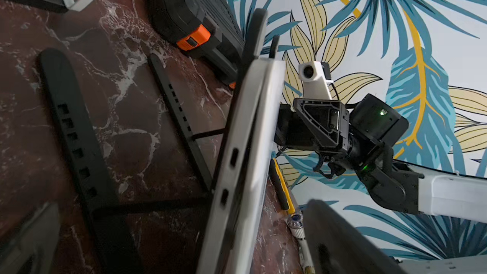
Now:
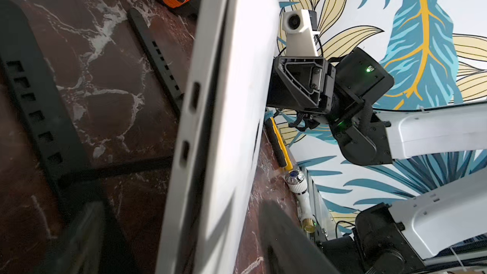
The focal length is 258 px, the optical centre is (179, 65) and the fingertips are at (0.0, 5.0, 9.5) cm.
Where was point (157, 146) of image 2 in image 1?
[171, 184]
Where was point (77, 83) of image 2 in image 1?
[107, 123]
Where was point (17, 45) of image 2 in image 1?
[65, 90]
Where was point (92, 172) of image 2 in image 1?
[120, 207]
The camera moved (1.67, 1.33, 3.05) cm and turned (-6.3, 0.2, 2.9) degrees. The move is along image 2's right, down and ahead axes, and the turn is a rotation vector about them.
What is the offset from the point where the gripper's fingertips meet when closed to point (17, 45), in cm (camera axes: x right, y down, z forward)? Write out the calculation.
Same point in image 1: (65, 90)
Lens distortion: small
With the camera's turn undone = (65, 90) rotated by (6.3, -0.2, -2.9) degrees = (65, 67)
Disparity in x = 65 - 17 = 48 px
Pixels from centre = 65 - 179 = -114 px
Depth = (focal length * move right - pixels from centre * move ahead) / disparity = (258 * 1.67 - (-114) * 3.05) / 48 = (430.86 - (-347.7)) / 48 = 778.56 / 48 = 16.2 cm
Right of the camera = (x - centre x) * depth / focal length = (17 - 179) * 16.2 / 258 = -10.2 cm
Down from the camera = (y - centre y) * depth / focal length = (45 - 65) * 16.2 / 258 = -1.3 cm
From the fingertips = (right, down, depth) - fingertips = (-10.2, -1.3, 16.2) - (0.0, 5.0, 9.5) = (-10.2, -6.3, 6.7) cm
Between the fingers? no
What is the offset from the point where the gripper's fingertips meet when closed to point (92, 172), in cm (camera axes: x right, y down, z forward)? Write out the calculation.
Same point in image 1: (120, 207)
Lens distortion: small
With the camera's turn undone = (120, 207) rotated by (6.3, -0.2, -2.9) degrees = (128, 175)
Disparity in x = 128 - 92 = 36 px
Pixels from centre = 128 - 179 = -51 px
Depth = (focal length * move right - pixels from centre * move ahead) / disparity = (258 * 1.67 - (-51) * 3.05) / 36 = (430.86 - (-155.55)) / 36 = 586.41 / 36 = 16.3 cm
Right of the camera: about -5.5 cm
Down from the camera: about 6.3 cm
From the fingertips = (right, down, depth) - fingertips = (-5.5, 6.3, 16.3) - (0.0, 5.0, 9.5) = (-5.5, 1.3, 6.8) cm
Between the fingers? no
